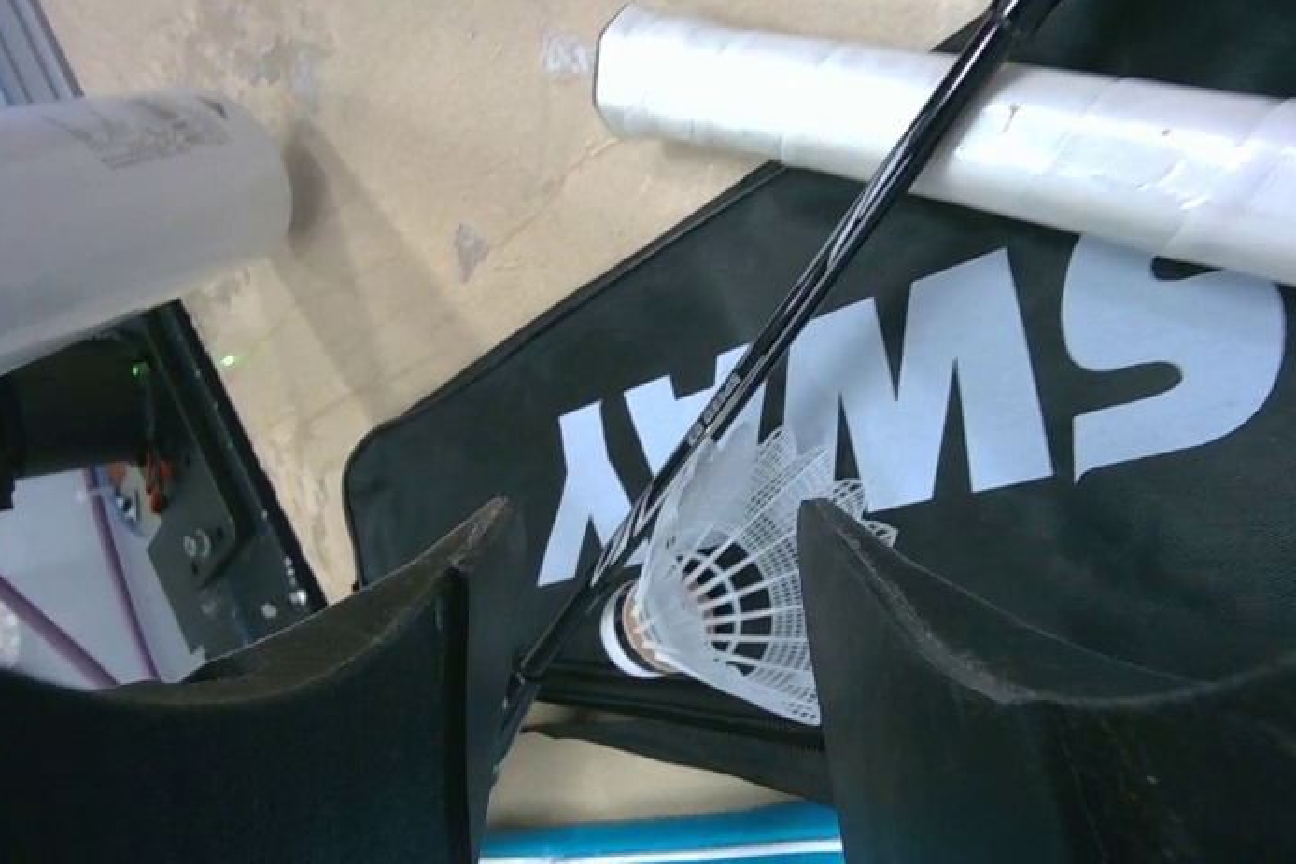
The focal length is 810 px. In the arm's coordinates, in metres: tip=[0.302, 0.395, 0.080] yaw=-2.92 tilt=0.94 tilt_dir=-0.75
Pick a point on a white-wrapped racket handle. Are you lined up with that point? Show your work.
White-wrapped racket handle: pixel (1283, 191)
Spot straight below the gripper: (813, 458)
Offset right in the picture ≈ 0.088 m
Offset up in the picture ≈ 0.054 m
Picture right, in the arm's axes = (cos(yaw), sin(yaw)) = (cos(-2.92), sin(-2.92)) = (-0.976, -0.220)
Picture up, in the arm's axes = (-sin(yaw), cos(yaw)) = (0.220, -0.976)
Move = offset right · picture right + offset up · picture up = 0.088 · (-0.976, -0.220) + 0.054 · (0.220, -0.976) = (-0.074, -0.072) m
New position = tip + move = (0.302, 0.395) + (-0.074, -0.072) = (0.228, 0.323) m
Distance to move = √((-0.074)² + (-0.072)²) = 0.103 m
Lined up (within 0.02 m)? 0.103 ≥ 0.02, so no
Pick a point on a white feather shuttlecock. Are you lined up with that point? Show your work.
White feather shuttlecock: pixel (744, 499)
Spot straight below the gripper: (813, 458)
Offset right in the picture ≈ -0.016 m
Offset up in the picture ≈ -0.012 m
Picture right, in the arm's axes = (cos(yaw), sin(yaw)) = (cos(-2.92), sin(-2.92)) = (-0.976, -0.220)
Picture up, in the arm's axes = (-sin(yaw), cos(yaw)) = (0.220, -0.976)
Move = offset right · picture right + offset up · picture up = -0.016 · (-0.976, -0.220) + (-0.012) · (0.220, -0.976) = (0.013, 0.015) m
New position = tip + move = (0.302, 0.395) + (0.013, 0.015) = (0.315, 0.410) m
Distance to move = √(0.013² + 0.015²) = 0.01985 m
Lined up (within 0.02 m)? 0.01985 < 0.02, so yes
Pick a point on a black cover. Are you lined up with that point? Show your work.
Black cover: pixel (1179, 508)
Spot straight below the gripper: (813, 458)
Offset right in the picture ≈ 0.077 m
Offset up in the picture ≈ 0.000 m
Picture right, in the arm's axes = (cos(yaw), sin(yaw)) = (cos(-2.92), sin(-2.92)) = (-0.976, -0.220)
Picture up, in the arm's axes = (-sin(yaw), cos(yaw)) = (0.220, -0.976)
Move = offset right · picture right + offset up · picture up = 0.077 · (-0.976, -0.220) + 0.000 · (0.220, -0.976) = (-0.075, -0.017) m
New position = tip + move = (0.302, 0.395) + (-0.075, -0.017) = (0.227, 0.378) m
Distance to move = √((-0.075)² + (-0.017)²) = 0.077 m
Lined up (within 0.02 m)? 0.077 ≥ 0.02, so no
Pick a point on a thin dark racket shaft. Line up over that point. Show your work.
Thin dark racket shaft: pixel (942, 112)
Spot straight below the gripper: (813, 458)
Offset right in the picture ≈ 0.038 m
Offset up in the picture ≈ 0.070 m
Picture right, in the arm's axes = (cos(yaw), sin(yaw)) = (cos(-2.92), sin(-2.92)) = (-0.976, -0.220)
Picture up, in the arm's axes = (-sin(yaw), cos(yaw)) = (0.220, -0.976)
Move = offset right · picture right + offset up · picture up = 0.038 · (-0.976, -0.220) + 0.070 · (0.220, -0.976) = (-0.022, -0.077) m
New position = tip + move = (0.302, 0.395) + (-0.022, -0.077) = (0.280, 0.318) m
Distance to move = √((-0.022)² + (-0.077)²) = 0.080 m
Lined up to begin with (within 0.02 m)? 0.080 ≥ 0.02, so no
